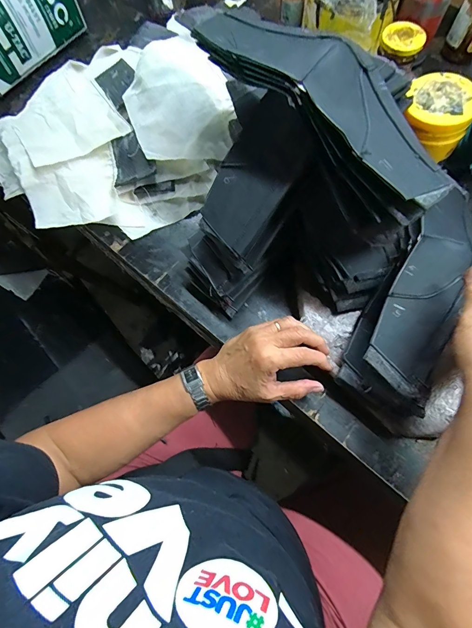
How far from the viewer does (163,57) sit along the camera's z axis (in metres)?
0.450

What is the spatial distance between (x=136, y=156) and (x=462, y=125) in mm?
440

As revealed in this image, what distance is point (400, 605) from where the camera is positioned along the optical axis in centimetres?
26.4

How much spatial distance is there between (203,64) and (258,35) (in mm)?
212

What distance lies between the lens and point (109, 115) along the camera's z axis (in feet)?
1.719

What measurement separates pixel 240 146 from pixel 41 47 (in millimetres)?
524

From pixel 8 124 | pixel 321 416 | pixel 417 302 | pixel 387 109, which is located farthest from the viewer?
pixel 8 124

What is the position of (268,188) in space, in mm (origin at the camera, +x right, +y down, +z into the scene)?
(35, -137, 353)

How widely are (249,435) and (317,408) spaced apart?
2.372 feet

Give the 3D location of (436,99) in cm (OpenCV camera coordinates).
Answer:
(25.6, -27.5, 41.2)

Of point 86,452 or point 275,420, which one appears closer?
point 86,452

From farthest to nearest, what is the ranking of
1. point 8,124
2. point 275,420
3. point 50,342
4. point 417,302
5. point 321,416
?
1. point 275,420
2. point 50,342
3. point 8,124
4. point 321,416
5. point 417,302

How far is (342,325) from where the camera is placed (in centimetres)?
39.9

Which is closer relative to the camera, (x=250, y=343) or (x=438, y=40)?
(x=250, y=343)

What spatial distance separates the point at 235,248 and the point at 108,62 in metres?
0.497

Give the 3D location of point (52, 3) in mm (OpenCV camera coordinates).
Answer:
(-321, -544, 565)

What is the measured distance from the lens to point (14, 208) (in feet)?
3.347

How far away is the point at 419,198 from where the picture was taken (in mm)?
289

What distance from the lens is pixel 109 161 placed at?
1.647 ft

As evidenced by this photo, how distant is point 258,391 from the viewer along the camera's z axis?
360mm

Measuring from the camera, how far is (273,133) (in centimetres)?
34.7

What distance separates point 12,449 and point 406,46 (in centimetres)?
69.3

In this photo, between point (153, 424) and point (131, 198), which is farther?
point (131, 198)
